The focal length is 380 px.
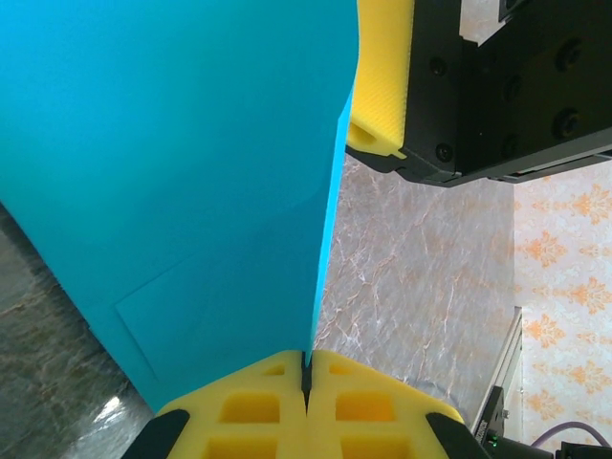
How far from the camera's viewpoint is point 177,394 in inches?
3.90

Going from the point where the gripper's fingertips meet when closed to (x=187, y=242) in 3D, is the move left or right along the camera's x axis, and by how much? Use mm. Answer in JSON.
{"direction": "left", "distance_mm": 28}

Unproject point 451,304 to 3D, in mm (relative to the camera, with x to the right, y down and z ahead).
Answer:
(124, 61, 310)

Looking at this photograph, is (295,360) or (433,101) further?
(433,101)

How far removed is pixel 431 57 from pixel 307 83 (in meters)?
0.06

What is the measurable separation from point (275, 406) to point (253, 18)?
0.07 metres

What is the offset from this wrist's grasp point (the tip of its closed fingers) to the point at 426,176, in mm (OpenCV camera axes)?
(38, -52, 24)

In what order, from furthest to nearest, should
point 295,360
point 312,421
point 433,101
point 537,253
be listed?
point 537,253, point 433,101, point 295,360, point 312,421

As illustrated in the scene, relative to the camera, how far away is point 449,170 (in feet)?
0.36

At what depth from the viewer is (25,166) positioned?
2.87 inches

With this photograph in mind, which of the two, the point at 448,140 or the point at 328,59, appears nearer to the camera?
the point at 328,59

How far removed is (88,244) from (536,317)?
0.71m

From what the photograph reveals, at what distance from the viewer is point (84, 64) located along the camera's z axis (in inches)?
2.99

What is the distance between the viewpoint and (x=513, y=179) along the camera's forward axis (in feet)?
0.36

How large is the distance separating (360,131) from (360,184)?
7.0 centimetres

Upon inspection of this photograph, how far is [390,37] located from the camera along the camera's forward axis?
10.6cm

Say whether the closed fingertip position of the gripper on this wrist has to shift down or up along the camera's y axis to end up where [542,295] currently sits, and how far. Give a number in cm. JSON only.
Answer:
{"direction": "down", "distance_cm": 7.3}

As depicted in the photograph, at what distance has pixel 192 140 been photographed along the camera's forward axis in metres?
0.08

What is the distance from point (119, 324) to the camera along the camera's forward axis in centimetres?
8.8

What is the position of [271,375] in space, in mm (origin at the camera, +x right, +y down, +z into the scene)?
(-6, 30, 77)

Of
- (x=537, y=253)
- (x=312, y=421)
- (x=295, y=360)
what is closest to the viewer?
(x=312, y=421)

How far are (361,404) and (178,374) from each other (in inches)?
1.96

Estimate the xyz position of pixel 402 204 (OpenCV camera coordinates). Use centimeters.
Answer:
(5.9, -1.5, 22.2)

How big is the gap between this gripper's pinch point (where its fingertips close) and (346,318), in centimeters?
8.5

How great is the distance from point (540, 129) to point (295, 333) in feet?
0.24

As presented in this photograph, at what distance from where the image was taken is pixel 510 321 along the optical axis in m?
0.55

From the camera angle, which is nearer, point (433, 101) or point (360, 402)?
point (360, 402)
